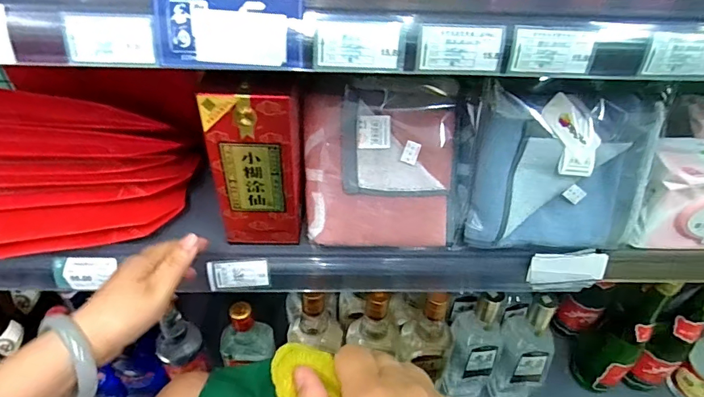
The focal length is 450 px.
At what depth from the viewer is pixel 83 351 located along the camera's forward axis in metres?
0.332

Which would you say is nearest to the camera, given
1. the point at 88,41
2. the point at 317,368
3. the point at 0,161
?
the point at 317,368

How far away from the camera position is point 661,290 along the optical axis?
2.123 ft

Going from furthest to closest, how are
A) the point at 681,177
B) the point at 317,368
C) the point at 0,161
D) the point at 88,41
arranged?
the point at 0,161 → the point at 681,177 → the point at 88,41 → the point at 317,368

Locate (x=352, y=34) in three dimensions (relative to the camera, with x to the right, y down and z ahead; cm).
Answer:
(0.1, -11.7, 32.6)

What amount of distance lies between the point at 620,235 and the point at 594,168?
3.45 inches

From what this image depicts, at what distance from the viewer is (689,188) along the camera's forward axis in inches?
18.38

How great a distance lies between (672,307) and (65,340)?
2.648 ft

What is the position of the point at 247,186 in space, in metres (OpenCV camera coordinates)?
(-0.105, -0.012, 0.455)

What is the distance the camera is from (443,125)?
49.2cm

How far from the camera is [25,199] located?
1.677 feet

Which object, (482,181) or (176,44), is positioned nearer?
(176,44)

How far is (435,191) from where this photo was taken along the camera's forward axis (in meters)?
0.496

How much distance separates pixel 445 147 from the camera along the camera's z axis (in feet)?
1.615

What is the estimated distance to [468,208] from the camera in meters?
0.506

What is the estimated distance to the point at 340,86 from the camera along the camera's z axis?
47.5cm

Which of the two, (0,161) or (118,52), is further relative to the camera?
(0,161)

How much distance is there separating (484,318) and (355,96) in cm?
37.1

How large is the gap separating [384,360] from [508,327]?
0.494 metres

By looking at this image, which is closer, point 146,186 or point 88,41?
point 88,41

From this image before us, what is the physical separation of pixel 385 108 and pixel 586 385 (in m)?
0.655

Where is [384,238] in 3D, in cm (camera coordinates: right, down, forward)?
(3.6, 4.5, 50.8)

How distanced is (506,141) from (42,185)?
522 millimetres
